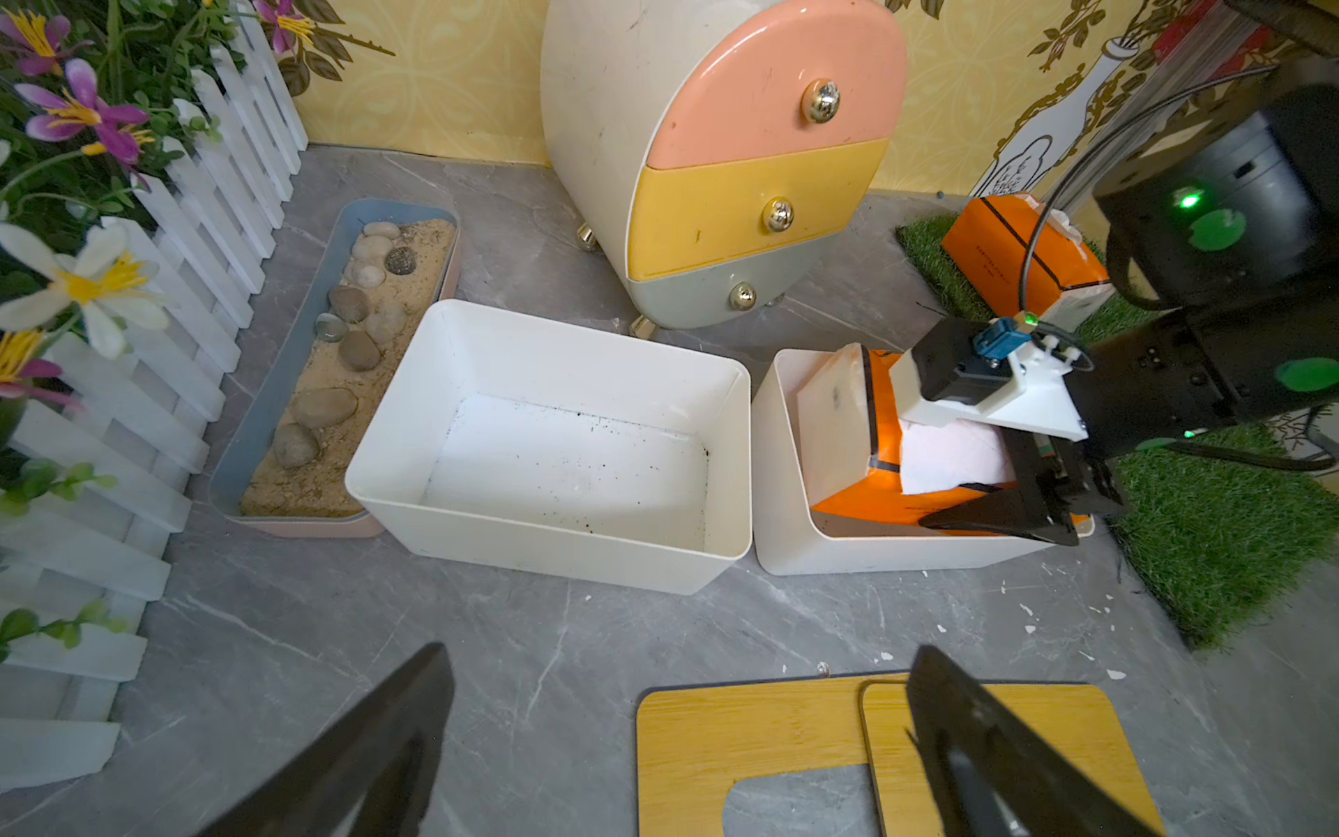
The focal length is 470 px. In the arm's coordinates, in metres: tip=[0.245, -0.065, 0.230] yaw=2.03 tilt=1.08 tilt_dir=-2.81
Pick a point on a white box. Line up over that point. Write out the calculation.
White box: pixel (555, 446)
Where the gripper would land: (587, 719)
Gap right in the picture ≈ -0.040 m
Gap up in the picture ≈ 0.169 m
Picture right, in the arm's axes = (cos(yaw), sin(yaw)) = (cos(2.03), sin(2.03)) = (-0.443, 0.896)
Picture up, in the arm's axes = (-sin(yaw), cos(yaw)) = (-0.896, -0.443)
Move = gap right × picture right + gap up × picture up = -0.040 × (-0.443, 0.896) + 0.169 × (-0.896, -0.443) = (-0.134, -0.111) m
Goal = tip + move = (0.245, -0.065) + (-0.134, -0.111) = (0.111, -0.176) m
Length of the move = √((-0.134)² + (-0.111)²) = 0.174 m
Already lined up (within 0.02 m)? 0.174 ≥ 0.02, so no
